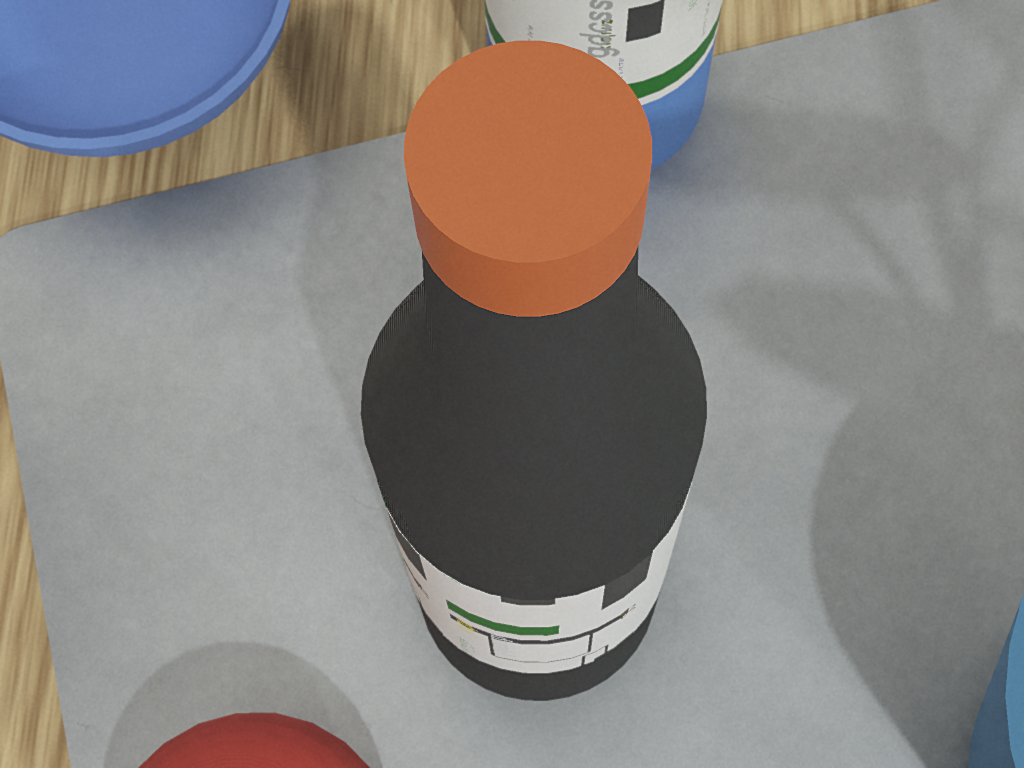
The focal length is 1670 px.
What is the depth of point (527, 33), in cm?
39.6
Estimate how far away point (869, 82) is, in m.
0.46
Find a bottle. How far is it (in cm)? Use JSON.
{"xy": [533, 376], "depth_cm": 23.2}
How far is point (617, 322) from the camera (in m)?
0.23
